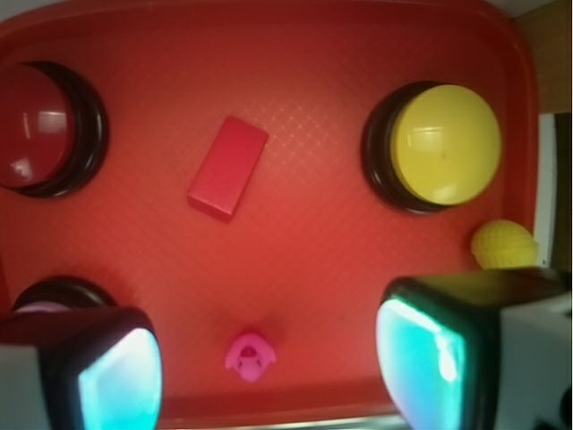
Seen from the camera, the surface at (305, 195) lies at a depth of 19.9 cm.
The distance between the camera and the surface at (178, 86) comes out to 18.2 cm.
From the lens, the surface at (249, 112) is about 18.8 cm away.
